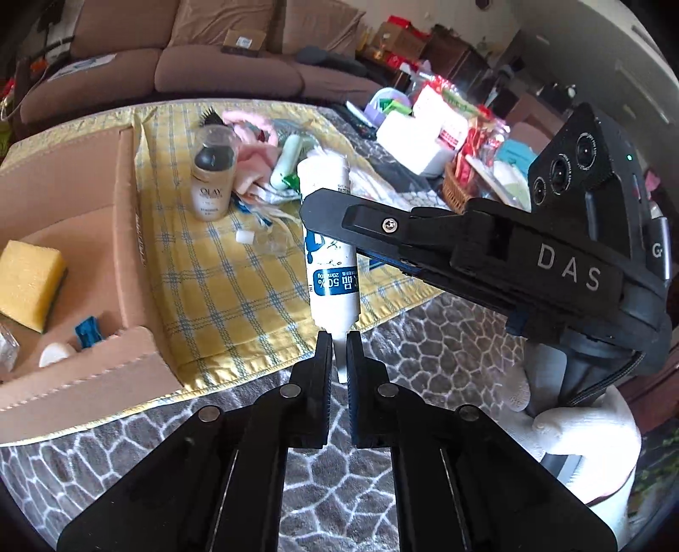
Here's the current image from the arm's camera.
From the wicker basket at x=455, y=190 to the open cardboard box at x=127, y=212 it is 20.3 in.
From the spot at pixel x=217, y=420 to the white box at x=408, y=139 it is 24.4 in.
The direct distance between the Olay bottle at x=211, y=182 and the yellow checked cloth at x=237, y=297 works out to 4.4 in.
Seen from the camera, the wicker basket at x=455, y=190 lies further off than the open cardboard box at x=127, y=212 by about 13.4 in.
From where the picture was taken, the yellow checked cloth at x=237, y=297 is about 8.8 in away.
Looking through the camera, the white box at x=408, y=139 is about 20.9 in away.
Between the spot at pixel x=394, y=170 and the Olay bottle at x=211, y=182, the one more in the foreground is the Olay bottle at x=211, y=182.
